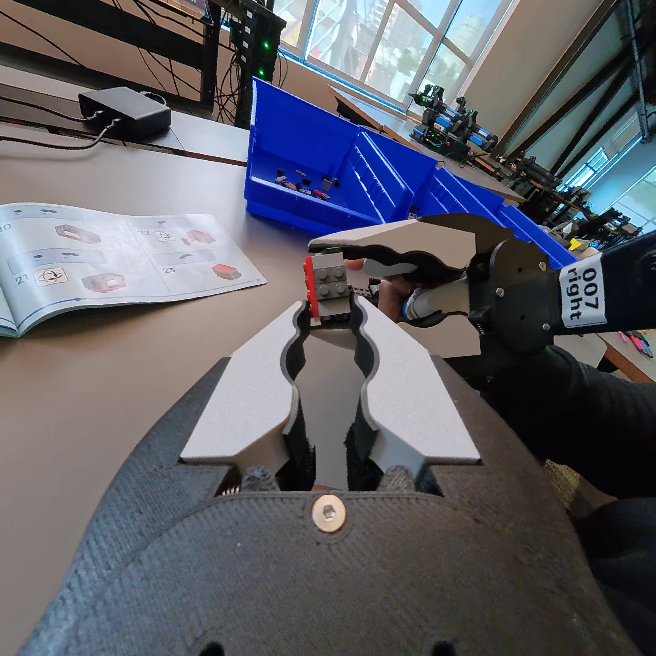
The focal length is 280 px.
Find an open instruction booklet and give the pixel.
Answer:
(124, 255)

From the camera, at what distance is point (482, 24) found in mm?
3070

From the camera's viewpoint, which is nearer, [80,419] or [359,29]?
[80,419]

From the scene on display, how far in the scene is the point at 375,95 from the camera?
118.16 inches

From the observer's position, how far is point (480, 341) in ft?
0.54

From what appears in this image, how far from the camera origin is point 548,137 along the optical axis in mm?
4825

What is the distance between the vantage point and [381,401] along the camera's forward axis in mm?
77

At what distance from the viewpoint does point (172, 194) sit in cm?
33.7

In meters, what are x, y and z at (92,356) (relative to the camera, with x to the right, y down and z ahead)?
(-0.159, 0.019, 0.186)

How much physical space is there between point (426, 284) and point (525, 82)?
226.74 inches

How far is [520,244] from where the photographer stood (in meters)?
0.17

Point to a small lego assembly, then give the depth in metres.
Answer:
(328, 284), 0.138 metres

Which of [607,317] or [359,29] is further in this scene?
[359,29]

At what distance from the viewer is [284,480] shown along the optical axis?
18.0 centimetres

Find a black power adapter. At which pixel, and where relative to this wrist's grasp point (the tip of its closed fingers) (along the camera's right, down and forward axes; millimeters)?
(124,110), offset (-275, -278, 219)

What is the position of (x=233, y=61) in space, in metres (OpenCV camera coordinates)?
(-0.430, -1.208, 1.249)

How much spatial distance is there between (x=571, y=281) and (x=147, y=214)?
0.38 metres

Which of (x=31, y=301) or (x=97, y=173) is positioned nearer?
(x=31, y=301)

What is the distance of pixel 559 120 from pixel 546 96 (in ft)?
2.58

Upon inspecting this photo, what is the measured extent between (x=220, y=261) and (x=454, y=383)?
0.900ft
